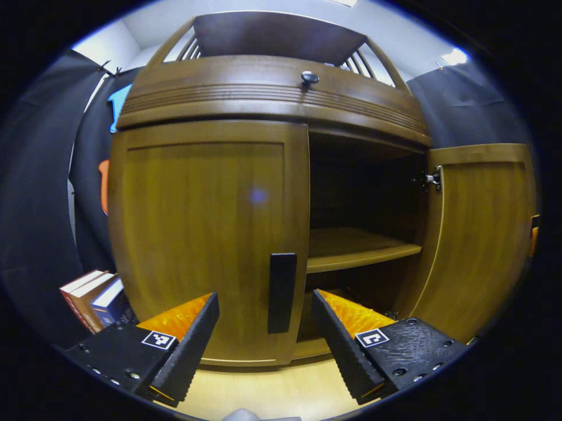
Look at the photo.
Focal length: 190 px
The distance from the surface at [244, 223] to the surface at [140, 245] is 149 millimeters.
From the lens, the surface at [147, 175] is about 185 millimeters away.
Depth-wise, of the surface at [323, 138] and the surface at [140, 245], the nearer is the surface at [140, 245].
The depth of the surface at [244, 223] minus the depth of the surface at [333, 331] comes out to 130 millimeters.
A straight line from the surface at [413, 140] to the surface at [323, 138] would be 173 millimeters long.
